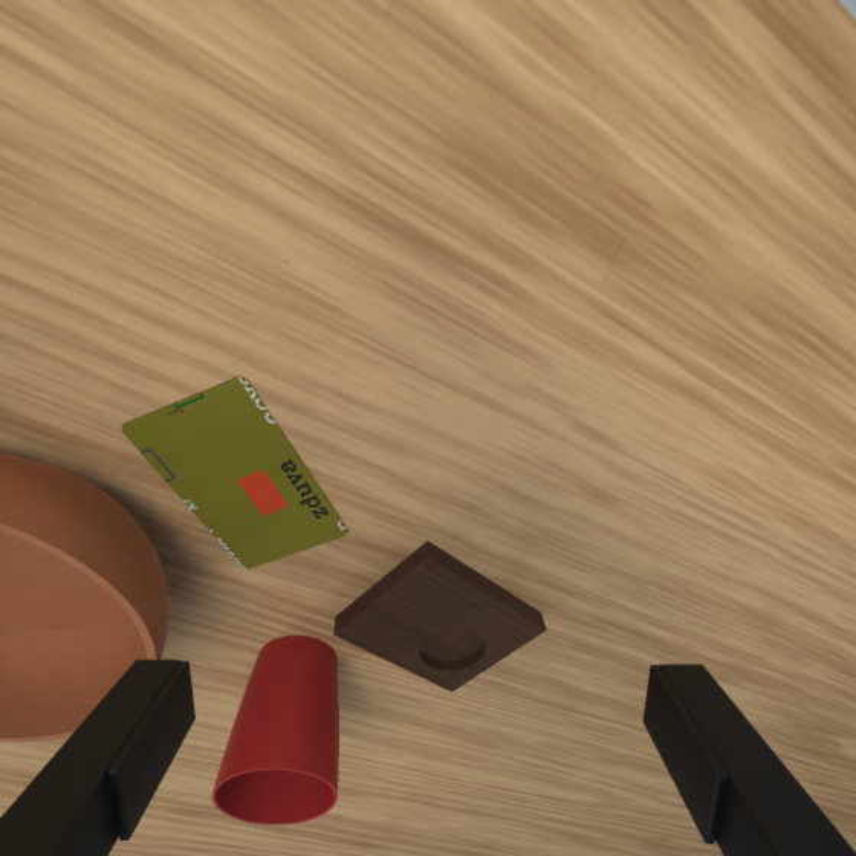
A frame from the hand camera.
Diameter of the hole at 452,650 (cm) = 3.4
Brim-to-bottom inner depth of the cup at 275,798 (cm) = 6.3
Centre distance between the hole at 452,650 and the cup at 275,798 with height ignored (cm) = 8.3
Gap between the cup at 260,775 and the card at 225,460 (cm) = 5.1
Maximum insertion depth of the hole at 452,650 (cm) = 0.6
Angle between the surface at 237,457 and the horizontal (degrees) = 0
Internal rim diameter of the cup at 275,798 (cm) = 5.0
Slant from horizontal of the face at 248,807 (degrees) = 88
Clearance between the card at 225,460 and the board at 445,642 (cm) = 3.1
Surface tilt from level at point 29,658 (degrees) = 61
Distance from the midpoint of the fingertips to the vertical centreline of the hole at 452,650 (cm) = 14.2
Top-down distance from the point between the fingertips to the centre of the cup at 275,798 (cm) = 16.9
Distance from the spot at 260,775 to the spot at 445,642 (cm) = 10.7
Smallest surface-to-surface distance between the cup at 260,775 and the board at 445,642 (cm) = 1.8
